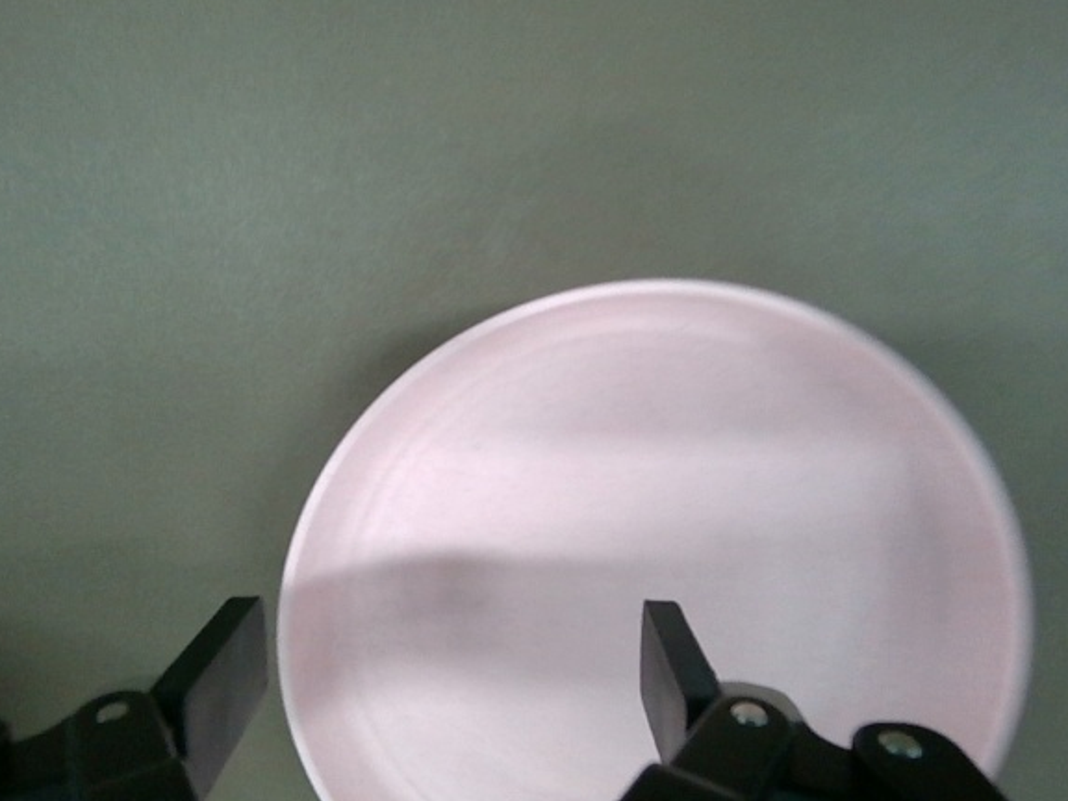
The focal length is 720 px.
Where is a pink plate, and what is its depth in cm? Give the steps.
Position in the image: (716, 449)
Edge pixels: (285, 583), (1007, 504)
Size in pixels = √((1007 - 285)² + (583 - 504)²) = 726 px
Real size ≈ 19.9 cm
Depth = focal length · real size / size in pixels = 720 · 19.9 / 726 = 19.7 cm
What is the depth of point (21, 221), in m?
0.209
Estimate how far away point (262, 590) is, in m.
0.223
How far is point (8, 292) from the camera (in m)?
0.212
